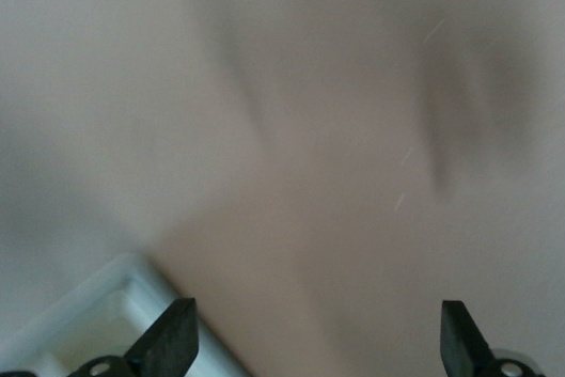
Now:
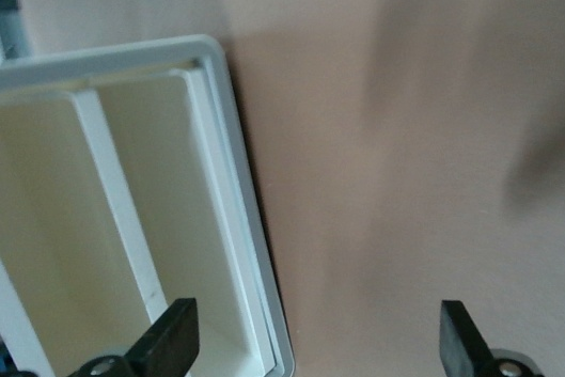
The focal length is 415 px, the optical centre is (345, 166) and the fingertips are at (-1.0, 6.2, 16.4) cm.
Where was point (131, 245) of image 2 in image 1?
out of view
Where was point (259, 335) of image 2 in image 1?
out of view
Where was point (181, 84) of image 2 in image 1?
[120, 301]
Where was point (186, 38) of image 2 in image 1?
[110, 264]
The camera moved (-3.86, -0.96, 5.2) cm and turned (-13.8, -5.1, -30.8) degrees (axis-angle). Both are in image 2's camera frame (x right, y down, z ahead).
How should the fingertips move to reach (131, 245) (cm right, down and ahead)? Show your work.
In image 1: out of view, so can't triangulate
Depth: about 24.5 cm
Right of the camera = (x - centre x) * depth / focal length = (131 - 345) * 24.5 / 415 = -12.6 cm
Down from the camera = (y - centre y) * depth / focal length = (245 - 166) * 24.5 / 415 = 4.7 cm
Offset = (right, down, depth) - fingertips = (-12.6, 4.7, 24.5) - (-1.0, 6.2, 16.4) = (-11.6, -1.5, 8.1) cm
Between the fingers? no
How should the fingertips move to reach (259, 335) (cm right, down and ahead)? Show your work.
In image 1: out of view, so can't triangulate
Depth: about 32.9 cm
Right of the camera = (x - centre x) * depth / focal length = (259 - 345) * 32.9 / 415 = -6.8 cm
Down from the camera = (y - centre y) * depth / focal length = (335 - 166) * 32.9 / 415 = 13.4 cm
Offset = (right, down, depth) - fingertips = (-6.8, 13.4, 32.9) - (-1.0, 6.2, 16.4) = (-5.8, 7.2, 16.5) cm
Between the fingers? no
